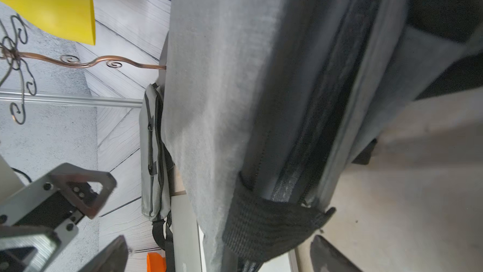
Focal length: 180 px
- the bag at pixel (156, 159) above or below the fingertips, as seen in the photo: above
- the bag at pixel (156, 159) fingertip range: 0.424 metres
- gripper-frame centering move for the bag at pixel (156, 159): left 0.171 metres; down 0.190 metres
